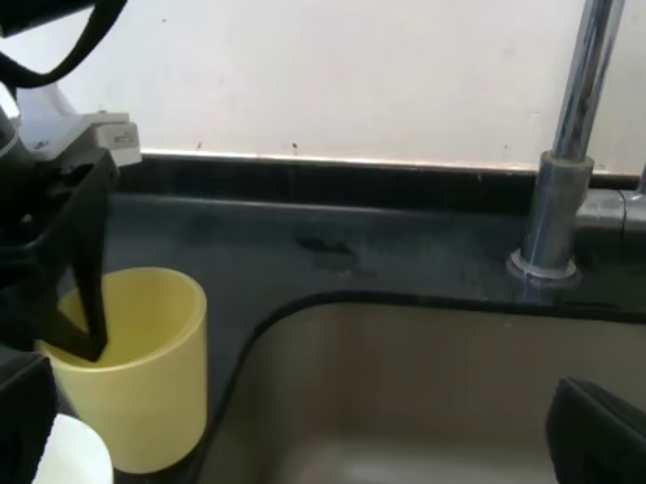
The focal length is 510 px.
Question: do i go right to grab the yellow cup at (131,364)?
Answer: no

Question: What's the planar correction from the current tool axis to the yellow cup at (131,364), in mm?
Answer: left: 74, then down: 82

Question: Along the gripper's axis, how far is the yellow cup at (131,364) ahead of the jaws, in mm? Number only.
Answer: 88

